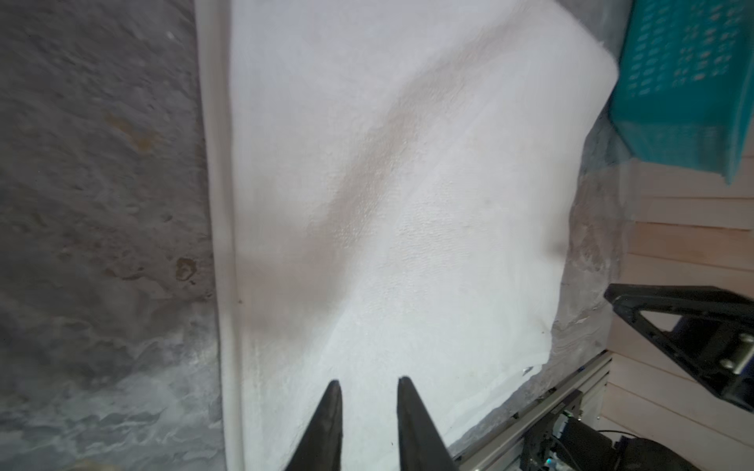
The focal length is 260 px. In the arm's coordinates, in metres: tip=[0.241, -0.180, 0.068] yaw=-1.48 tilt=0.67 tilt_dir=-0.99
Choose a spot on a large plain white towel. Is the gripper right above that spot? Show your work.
Large plain white towel: at (394, 165)
Going straight down, the gripper lands at: (305, 328)
Gap right in the picture ≈ 0.045 m
Gap up in the picture ≈ 0.079 m
Picture right, in the arm's axes = (cos(yaw), sin(yaw)) = (cos(-1.48), sin(-1.48)) = (0.091, -0.996)
Picture up, in the arm's axes = (-sin(yaw), cos(yaw)) = (0.996, 0.091)
Move = gap right × picture right + gap up × picture up = 0.045 × (0.091, -0.996) + 0.079 × (0.996, 0.091) = (0.083, -0.038) m
Goal = tip + move = (0.241, -0.180) + (0.083, -0.038) = (0.324, -0.218) m
Length of the move = √(0.083² + (-0.038)²) = 0.091 m
Lined up (within 0.02 m)? 0.091 ≥ 0.02, so no
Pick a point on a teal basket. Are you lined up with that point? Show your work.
Teal basket: at (681, 105)
Going straight down, the gripper lands at: (305, 328)
Gap right in the picture ≈ 0.392 m
Gap up in the picture ≈ 0.150 m
Picture right, in the arm's axes = (cos(yaw), sin(yaw)) = (cos(-1.48), sin(-1.48)) = (0.091, -0.996)
Picture up, in the arm's axes = (-sin(yaw), cos(yaw)) = (0.996, 0.091)
Move = gap right × picture right + gap up × picture up = 0.392 × (0.091, -0.996) + 0.150 × (0.996, 0.091) = (0.185, -0.377) m
Goal = tip + move = (0.241, -0.180) + (0.185, -0.377) = (0.426, -0.557) m
Length of the move = √(0.185² + (-0.377)²) = 0.420 m
Lined up (within 0.02 m)? 0.420 ≥ 0.02, so no
